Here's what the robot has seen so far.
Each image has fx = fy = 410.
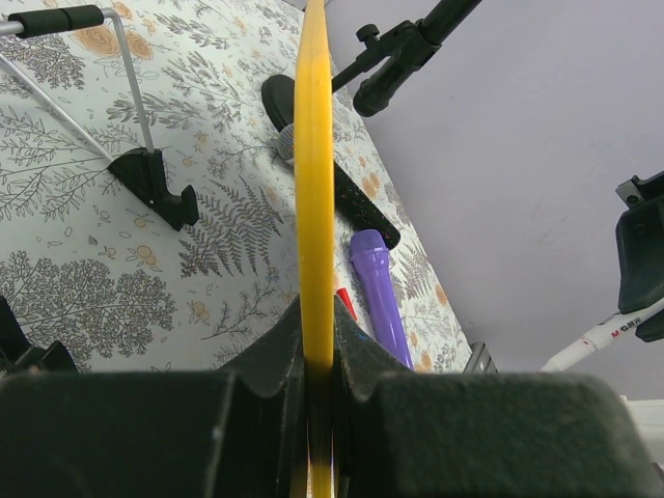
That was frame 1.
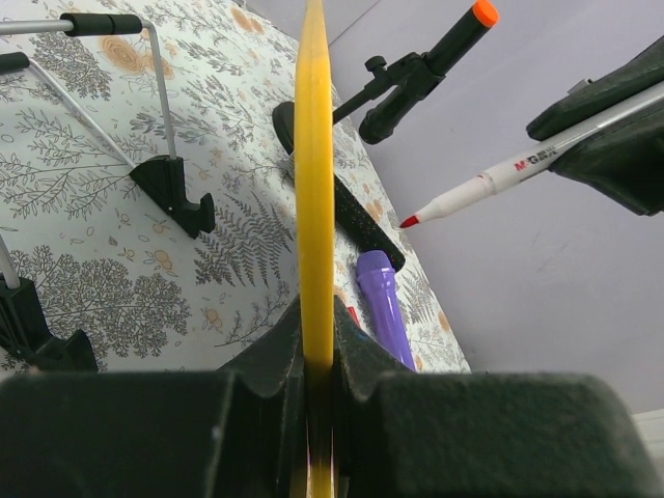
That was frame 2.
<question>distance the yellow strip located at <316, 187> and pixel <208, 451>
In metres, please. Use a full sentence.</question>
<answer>The segment joining the yellow strip located at <316, 187> and pixel <208, 451> has a length of 0.044 m.</answer>
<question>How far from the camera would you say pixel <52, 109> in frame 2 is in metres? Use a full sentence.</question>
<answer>From the lens, pixel <52, 109> in frame 2 is about 0.284 m away.</answer>
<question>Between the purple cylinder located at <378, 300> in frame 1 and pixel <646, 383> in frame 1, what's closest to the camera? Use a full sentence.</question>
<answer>Between the purple cylinder located at <378, 300> in frame 1 and pixel <646, 383> in frame 1, the one more in the foreground is the purple cylinder located at <378, 300> in frame 1.</answer>
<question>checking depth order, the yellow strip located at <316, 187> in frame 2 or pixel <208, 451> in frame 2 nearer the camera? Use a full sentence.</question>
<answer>In the comparison between the yellow strip located at <316, 187> in frame 2 and pixel <208, 451> in frame 2, the closer to the camera is pixel <208, 451> in frame 2.</answer>
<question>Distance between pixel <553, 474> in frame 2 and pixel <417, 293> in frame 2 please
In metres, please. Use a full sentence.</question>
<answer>Taking depth into account, pixel <553, 474> in frame 2 and pixel <417, 293> in frame 2 are 0.680 m apart.</answer>
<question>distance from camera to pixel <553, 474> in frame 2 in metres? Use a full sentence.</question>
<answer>Pixel <553, 474> in frame 2 lies at roughly 0.029 m from the camera.</answer>
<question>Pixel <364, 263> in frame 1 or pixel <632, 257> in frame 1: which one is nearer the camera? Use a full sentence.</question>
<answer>Of pixel <364, 263> in frame 1 and pixel <632, 257> in frame 1, the lower depth value goes to pixel <632, 257> in frame 1.</answer>
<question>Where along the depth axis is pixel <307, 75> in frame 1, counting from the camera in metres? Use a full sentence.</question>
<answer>The camera's distance to pixel <307, 75> in frame 1 comes out to 0.072 m.</answer>
